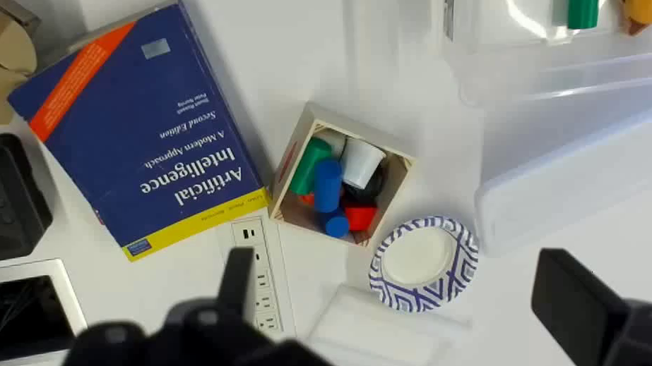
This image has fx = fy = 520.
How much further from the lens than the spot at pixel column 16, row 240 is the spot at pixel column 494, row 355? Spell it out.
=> Thirty-three centimetres.
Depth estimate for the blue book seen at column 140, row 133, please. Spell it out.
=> Fifty-four centimetres.
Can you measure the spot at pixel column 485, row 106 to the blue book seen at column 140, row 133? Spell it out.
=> Forty-one centimetres.
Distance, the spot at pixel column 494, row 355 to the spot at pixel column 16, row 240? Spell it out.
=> Seventy-three centimetres.
